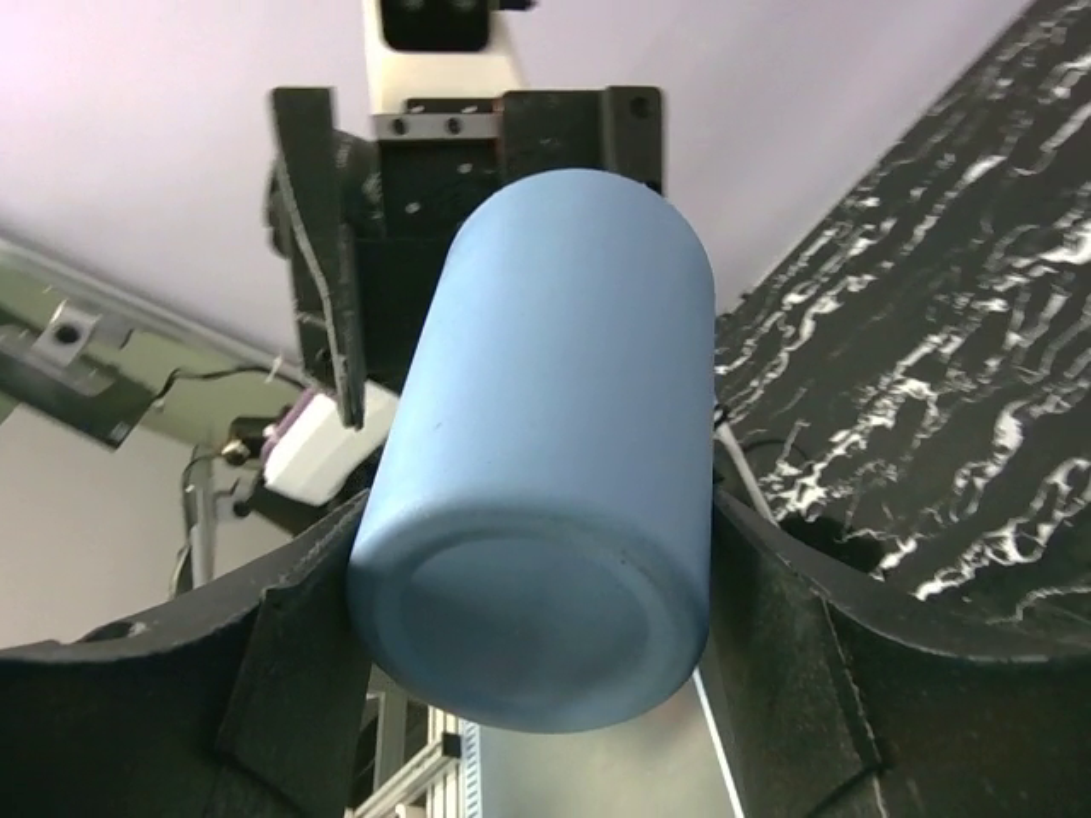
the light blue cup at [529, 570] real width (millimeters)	57
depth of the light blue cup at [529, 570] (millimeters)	101
